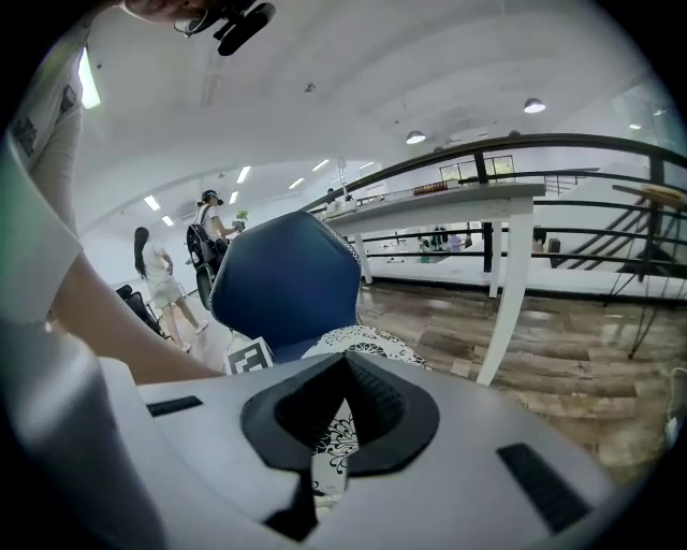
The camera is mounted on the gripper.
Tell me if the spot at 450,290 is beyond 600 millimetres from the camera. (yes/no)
yes
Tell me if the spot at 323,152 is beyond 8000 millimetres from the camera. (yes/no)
no
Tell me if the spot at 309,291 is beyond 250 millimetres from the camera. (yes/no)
yes
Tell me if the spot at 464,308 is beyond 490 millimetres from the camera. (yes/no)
yes
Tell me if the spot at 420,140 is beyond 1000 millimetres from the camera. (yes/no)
yes
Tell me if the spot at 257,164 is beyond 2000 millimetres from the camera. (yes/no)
yes
